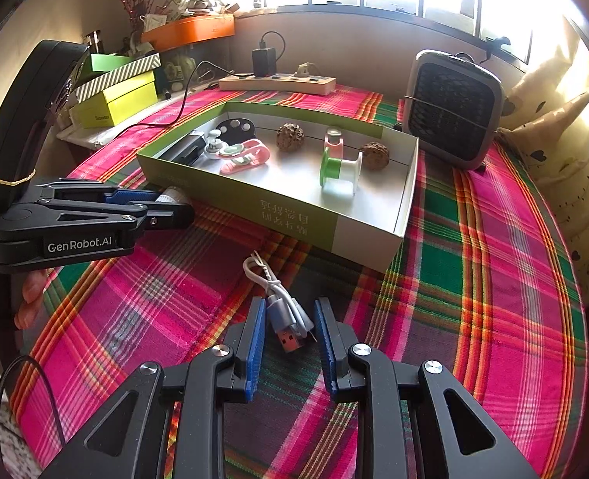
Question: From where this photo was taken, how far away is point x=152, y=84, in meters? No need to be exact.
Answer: 0.42 m.

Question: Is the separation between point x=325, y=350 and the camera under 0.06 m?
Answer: No.

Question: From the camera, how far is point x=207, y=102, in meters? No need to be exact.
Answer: 0.39 m.

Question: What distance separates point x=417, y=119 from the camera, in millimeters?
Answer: 230 mm.

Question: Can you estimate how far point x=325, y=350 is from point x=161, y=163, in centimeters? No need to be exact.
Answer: 18 cm.

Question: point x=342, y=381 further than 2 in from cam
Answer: Yes.

